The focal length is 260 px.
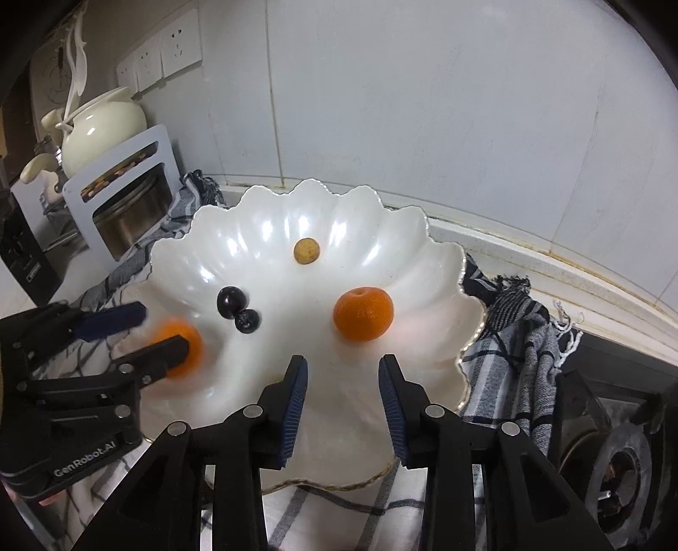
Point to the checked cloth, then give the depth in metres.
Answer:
[509,339], 0.198 metres

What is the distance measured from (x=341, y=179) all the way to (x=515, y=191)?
0.193 m

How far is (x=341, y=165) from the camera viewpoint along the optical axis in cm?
27.0

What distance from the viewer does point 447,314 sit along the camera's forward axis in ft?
0.607

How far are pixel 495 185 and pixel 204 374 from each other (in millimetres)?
320

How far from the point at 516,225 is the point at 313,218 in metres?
0.226

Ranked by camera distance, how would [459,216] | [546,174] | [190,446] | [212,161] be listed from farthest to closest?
[212,161] > [459,216] > [546,174] > [190,446]

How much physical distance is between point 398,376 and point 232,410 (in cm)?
13.7

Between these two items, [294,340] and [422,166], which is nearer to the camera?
[294,340]

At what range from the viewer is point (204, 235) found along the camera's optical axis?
9.49 inches

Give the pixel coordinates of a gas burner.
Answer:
[615,462]

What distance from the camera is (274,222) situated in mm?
272

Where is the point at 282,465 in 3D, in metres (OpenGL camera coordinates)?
(-0.018, -0.053, -0.065)

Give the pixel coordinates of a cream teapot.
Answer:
[104,125]

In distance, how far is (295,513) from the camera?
0.417ft

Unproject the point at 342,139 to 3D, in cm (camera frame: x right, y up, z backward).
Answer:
(-0.1, 16.2, -24.6)

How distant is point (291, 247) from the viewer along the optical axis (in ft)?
0.912

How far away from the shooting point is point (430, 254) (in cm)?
22.0

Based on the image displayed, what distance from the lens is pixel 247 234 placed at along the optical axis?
0.265 meters

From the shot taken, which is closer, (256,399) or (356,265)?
(256,399)
